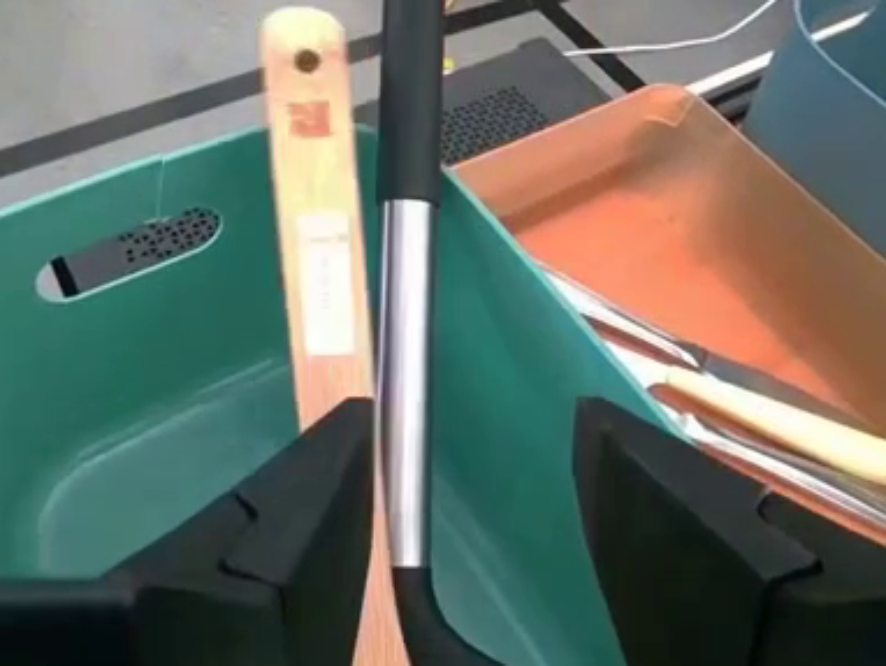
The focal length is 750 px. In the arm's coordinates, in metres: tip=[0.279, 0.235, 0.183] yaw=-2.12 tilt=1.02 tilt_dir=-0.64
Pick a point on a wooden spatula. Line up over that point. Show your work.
Wooden spatula: pixel (318, 230)
Spot straight below the gripper: (394, 628)
Error right in the image ≈ -0.028 m
Error up in the image ≈ 0.098 m
Image right, in the arm's axes = (cos(yaw), sin(yaw)) = (cos(-2.12), sin(-2.12)) = (-0.522, -0.853)
Image up, in the arm's axes = (-sin(yaw), cos(yaw)) = (0.853, -0.522)
Move = error right * image right + error up * image up = -0.028 * (-0.522, -0.853) + 0.098 * (0.853, -0.522) = (0.098, -0.027) m
Target = tip + move = (0.279, 0.235) + (0.098, -0.027) = (0.377, 0.208) m
Length of the move = sqrt(0.098^2 + (-0.027)^2) = 0.102 m
Already lined up (within 0.02 m)? 0.102 >= 0.02, so no
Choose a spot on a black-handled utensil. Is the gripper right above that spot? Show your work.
Black-handled utensil: pixel (409, 230)
Spot straight below the gripper: (394, 628)
Error right in the image ≈ -0.002 m
Error up in the image ≈ 0.104 m
Image right, in the arm's axes = (cos(yaw), sin(yaw)) = (cos(-2.12), sin(-2.12)) = (-0.522, -0.853)
Image up, in the arm's axes = (-sin(yaw), cos(yaw)) = (0.853, -0.522)
Move = error right * image right + error up * image up = -0.002 * (-0.522, -0.853) + 0.104 * (0.853, -0.522) = (0.090, -0.053) m
Target = tip + move = (0.279, 0.235) + (0.090, -0.053) = (0.369, 0.182) m
Length of the move = sqrt(0.090^2 + (-0.053)^2) = 0.104 m
Lined up (within 0.02 m)? 0.104 >= 0.02, so no
